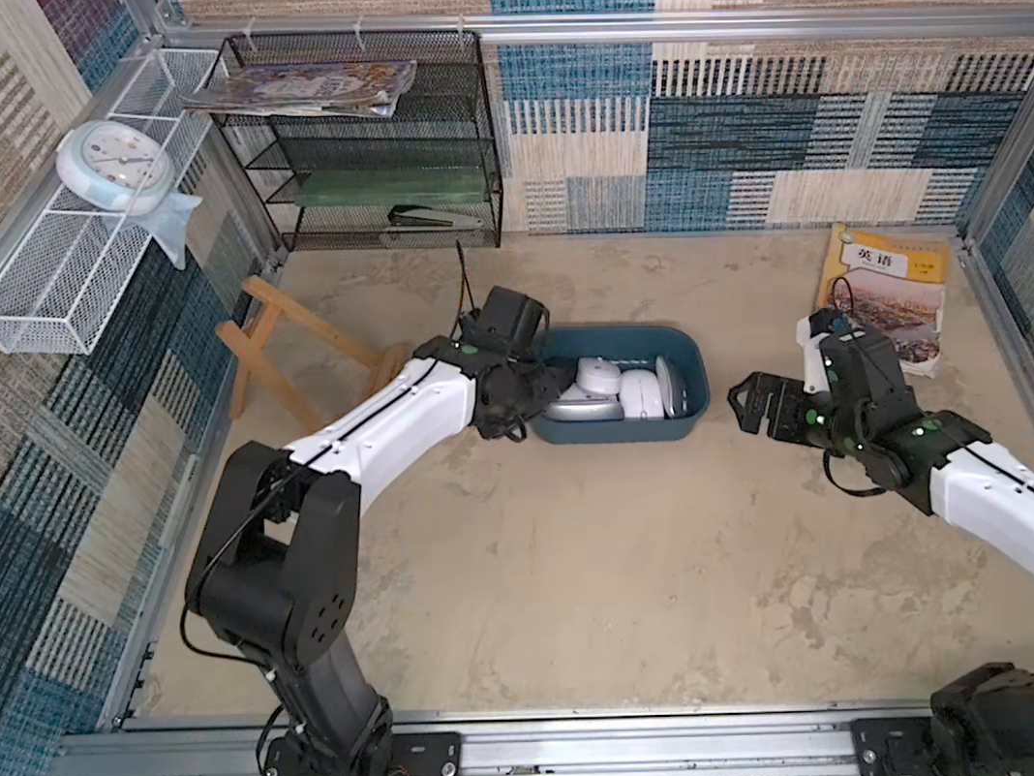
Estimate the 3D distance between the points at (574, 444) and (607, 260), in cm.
35.4
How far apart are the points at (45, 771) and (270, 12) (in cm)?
88.2
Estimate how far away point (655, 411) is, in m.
0.975
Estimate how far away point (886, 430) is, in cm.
65.9
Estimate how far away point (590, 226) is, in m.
1.253
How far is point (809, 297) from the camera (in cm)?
113.3
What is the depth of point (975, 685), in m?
0.662
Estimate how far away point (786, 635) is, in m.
0.837
